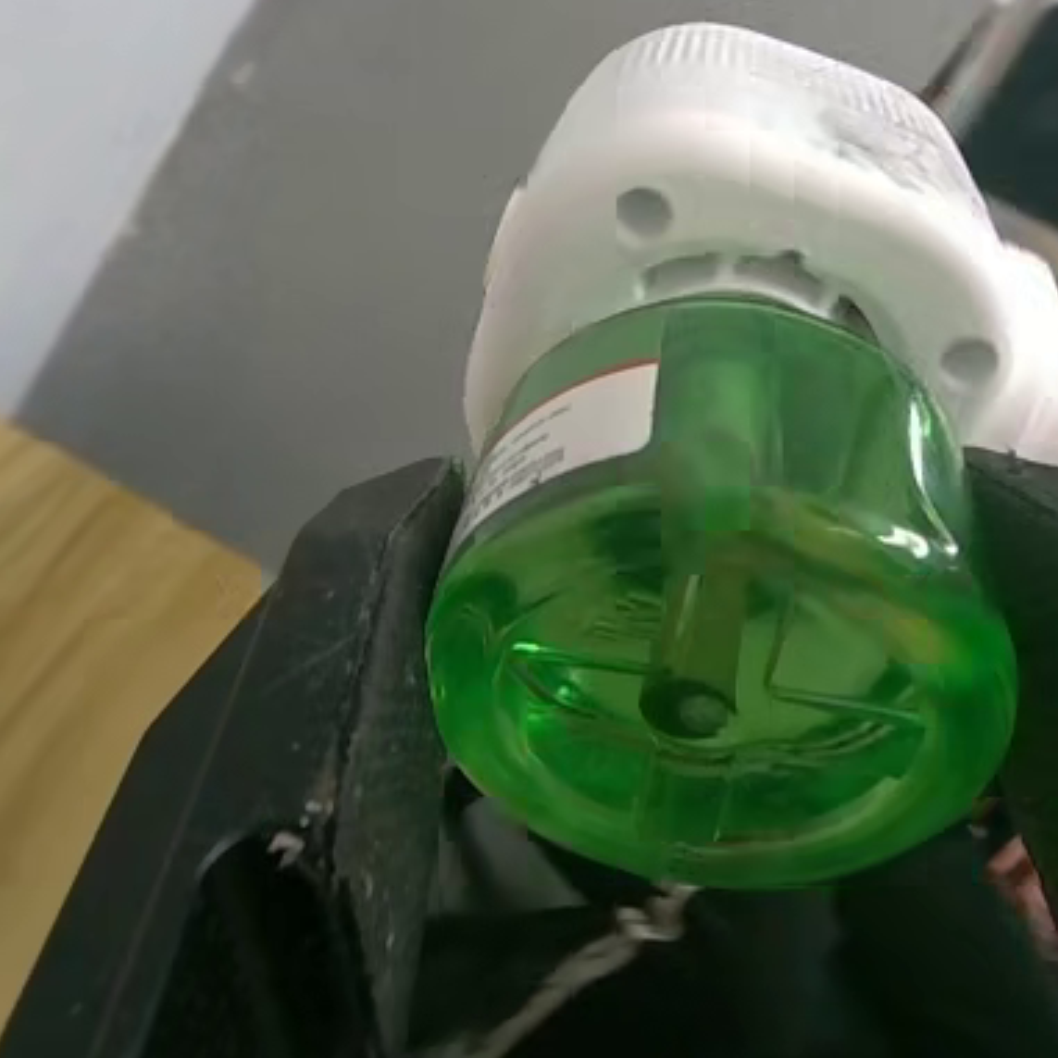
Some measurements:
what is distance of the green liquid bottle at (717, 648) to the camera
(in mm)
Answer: 78 mm
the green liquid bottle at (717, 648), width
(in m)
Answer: 0.040 m
